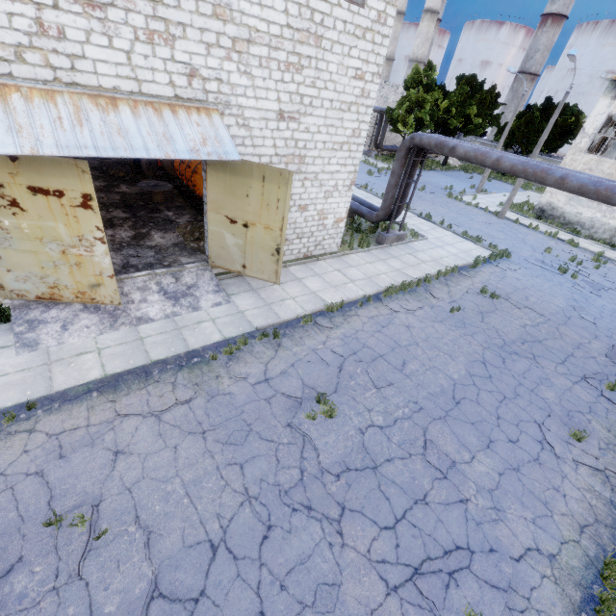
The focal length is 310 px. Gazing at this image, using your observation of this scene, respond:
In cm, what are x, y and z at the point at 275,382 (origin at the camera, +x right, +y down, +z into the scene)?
(-84, 193, 799)

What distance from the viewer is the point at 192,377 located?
769cm

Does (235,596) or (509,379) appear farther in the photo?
(509,379)

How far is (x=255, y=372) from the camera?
26.7ft

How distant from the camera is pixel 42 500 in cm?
519

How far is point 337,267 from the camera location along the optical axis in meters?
13.7

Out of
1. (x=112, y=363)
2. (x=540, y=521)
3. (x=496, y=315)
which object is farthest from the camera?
(x=496, y=315)

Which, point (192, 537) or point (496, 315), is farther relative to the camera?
point (496, 315)

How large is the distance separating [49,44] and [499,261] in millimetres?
19650

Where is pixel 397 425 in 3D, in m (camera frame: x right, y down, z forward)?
(2.20, 2.88, 7.52)

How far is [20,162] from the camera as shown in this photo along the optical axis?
644 centimetres

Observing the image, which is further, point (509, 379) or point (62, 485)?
point (509, 379)

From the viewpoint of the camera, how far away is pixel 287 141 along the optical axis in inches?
410

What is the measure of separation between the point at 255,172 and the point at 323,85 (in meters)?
4.03

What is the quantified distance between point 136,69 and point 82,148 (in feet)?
8.43

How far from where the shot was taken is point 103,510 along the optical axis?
17.1ft

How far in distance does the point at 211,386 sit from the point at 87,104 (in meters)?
6.93

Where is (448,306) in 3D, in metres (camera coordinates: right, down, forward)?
(5.68, -0.06, 12.49)

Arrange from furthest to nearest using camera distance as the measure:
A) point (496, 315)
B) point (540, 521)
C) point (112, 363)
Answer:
point (496, 315), point (112, 363), point (540, 521)

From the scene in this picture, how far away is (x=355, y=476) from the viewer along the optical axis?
636 centimetres

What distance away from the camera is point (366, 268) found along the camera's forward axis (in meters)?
14.1

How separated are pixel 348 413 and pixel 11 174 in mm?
9173

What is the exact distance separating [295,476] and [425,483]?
2779 millimetres
